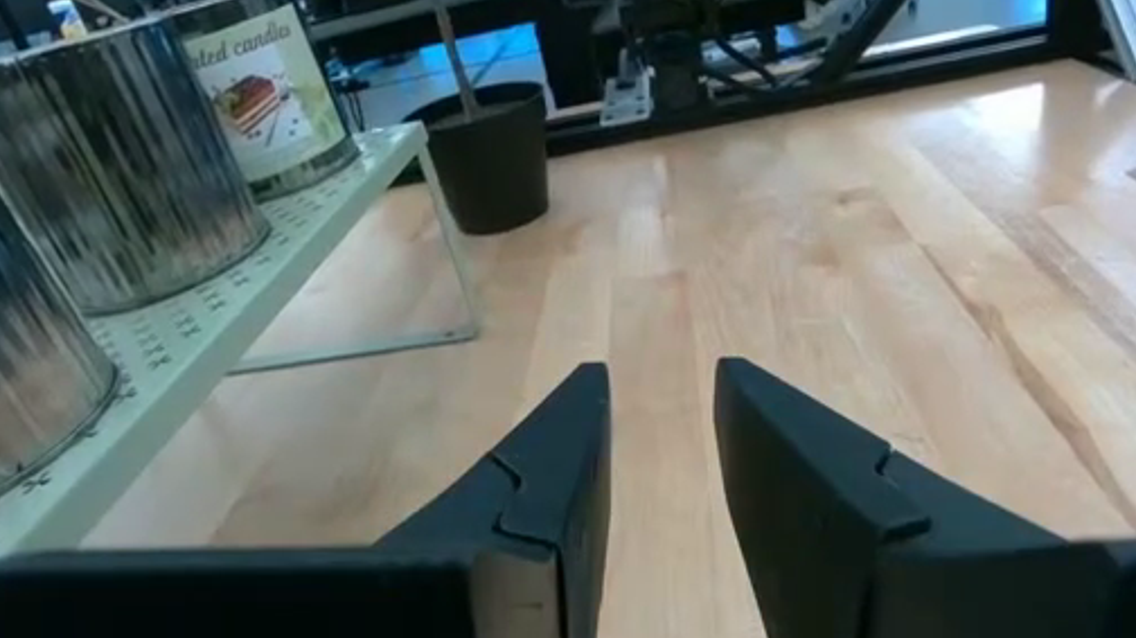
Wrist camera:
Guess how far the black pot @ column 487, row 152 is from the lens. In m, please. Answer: 0.556 meters
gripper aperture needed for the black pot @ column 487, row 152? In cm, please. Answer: 8.9 centimeters
